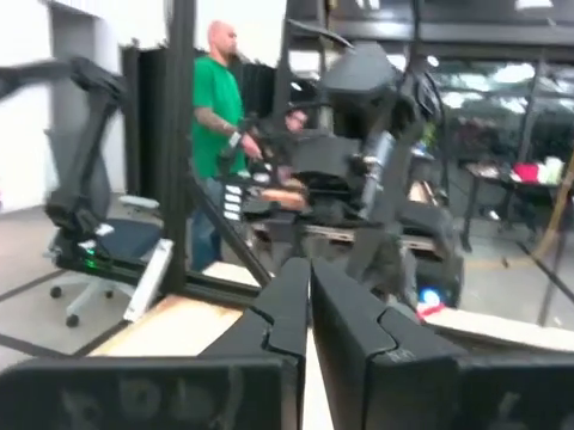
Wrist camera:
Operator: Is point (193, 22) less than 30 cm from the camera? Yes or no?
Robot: No
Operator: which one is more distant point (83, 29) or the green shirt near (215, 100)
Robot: Point (83, 29)
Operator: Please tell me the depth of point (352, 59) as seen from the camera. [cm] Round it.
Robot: 35 cm
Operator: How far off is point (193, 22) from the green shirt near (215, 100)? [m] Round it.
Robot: 1.38 m
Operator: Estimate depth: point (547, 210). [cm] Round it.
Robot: 369 cm
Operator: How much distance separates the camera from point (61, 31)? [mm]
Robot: 3955 mm
